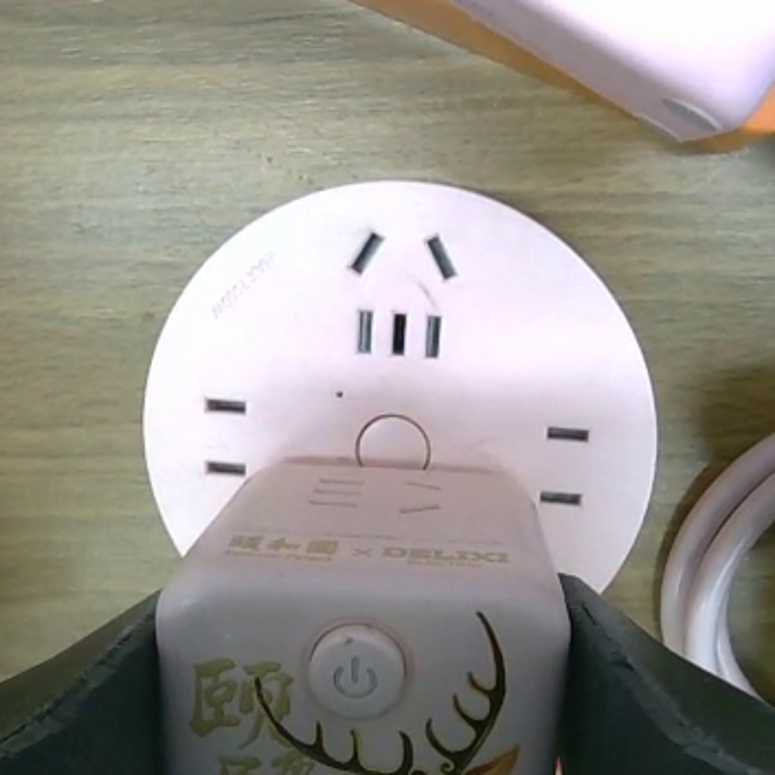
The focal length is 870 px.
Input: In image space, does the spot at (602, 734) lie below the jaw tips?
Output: yes
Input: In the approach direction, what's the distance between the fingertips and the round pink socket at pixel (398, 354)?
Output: 4.1 cm
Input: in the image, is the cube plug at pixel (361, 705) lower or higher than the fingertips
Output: lower
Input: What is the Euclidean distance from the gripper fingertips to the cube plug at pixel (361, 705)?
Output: 3.6 cm
